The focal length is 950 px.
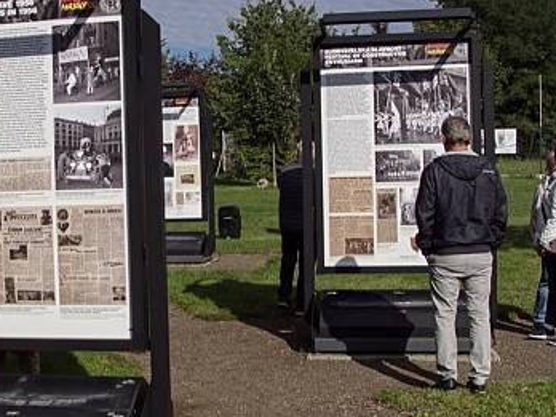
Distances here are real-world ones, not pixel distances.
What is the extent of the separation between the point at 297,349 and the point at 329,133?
6.64ft

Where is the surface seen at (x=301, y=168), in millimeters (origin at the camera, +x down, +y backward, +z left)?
(-401, -9649, -225)

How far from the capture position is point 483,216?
716 cm

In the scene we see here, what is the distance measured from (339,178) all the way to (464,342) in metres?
1.85

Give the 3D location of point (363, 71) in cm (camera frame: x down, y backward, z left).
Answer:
(-124, -872, -76)

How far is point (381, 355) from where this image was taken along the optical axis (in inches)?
335

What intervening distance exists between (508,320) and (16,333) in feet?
20.7

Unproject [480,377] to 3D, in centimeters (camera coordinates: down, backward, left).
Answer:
(125, -716, -147)

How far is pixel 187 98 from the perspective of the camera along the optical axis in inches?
691

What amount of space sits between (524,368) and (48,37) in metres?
4.90

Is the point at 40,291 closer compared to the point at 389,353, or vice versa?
the point at 40,291

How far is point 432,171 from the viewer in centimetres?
723

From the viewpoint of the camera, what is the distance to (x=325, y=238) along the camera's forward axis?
354 inches

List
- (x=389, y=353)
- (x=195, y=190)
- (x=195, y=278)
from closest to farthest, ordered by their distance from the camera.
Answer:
(x=389, y=353) < (x=195, y=278) < (x=195, y=190)

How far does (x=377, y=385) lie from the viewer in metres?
7.44

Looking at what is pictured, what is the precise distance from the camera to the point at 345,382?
297 inches

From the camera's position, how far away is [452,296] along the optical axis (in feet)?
23.8

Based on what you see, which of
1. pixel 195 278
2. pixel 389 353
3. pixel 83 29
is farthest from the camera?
pixel 195 278

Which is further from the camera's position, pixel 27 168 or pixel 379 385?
pixel 379 385

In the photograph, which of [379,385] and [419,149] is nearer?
[379,385]

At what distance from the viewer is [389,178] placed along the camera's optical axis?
888 centimetres

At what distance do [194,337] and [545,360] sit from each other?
10.9 feet

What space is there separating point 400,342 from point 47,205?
4.10m
